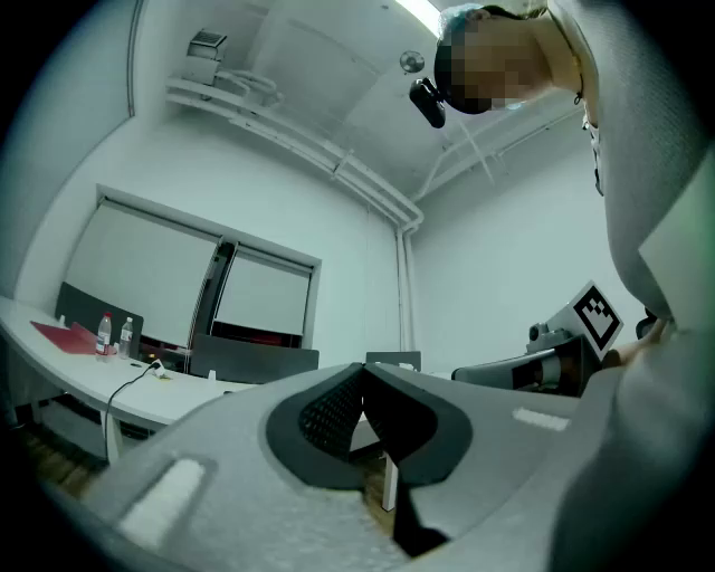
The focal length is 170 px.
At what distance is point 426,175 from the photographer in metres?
2.333

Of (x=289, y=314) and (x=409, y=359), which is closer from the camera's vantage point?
(x=289, y=314)

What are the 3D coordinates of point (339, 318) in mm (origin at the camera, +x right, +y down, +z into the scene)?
(-162, 309, 1408)

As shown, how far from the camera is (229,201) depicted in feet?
3.469

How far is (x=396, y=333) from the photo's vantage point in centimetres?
183.1

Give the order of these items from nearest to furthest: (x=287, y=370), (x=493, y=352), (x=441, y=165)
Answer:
(x=287, y=370)
(x=493, y=352)
(x=441, y=165)

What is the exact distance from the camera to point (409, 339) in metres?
1.847

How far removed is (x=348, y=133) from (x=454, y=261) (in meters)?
2.168

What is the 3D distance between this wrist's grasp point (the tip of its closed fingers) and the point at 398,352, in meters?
1.610

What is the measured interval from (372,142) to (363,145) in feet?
0.436

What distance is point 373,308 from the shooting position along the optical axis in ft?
5.606

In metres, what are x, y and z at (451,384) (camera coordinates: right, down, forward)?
(0.046, 0.051, 0.070)

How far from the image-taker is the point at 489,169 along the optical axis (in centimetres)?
176.0

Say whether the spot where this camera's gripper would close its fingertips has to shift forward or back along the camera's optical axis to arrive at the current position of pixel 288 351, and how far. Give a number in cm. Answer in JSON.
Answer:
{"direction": "forward", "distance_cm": 88.7}

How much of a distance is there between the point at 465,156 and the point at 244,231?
9.549 feet

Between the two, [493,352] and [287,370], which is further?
[493,352]

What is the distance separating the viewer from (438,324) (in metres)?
1.819

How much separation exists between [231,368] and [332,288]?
0.951 m

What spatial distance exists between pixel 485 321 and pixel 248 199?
247.0cm

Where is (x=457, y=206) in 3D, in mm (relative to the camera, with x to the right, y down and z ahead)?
(1386, -1072, 2041)

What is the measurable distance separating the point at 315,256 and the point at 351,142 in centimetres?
178.7

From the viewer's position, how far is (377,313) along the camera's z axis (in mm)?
1725

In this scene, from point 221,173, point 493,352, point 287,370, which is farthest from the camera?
point 493,352

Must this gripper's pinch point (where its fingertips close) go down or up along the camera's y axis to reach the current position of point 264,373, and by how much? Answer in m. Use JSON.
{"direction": "down", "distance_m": 0.498}

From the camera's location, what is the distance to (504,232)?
1.513 meters

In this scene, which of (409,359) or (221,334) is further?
(409,359)

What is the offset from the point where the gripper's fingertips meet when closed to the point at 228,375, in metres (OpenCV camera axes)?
(-0.746, 0.479, 0.638)
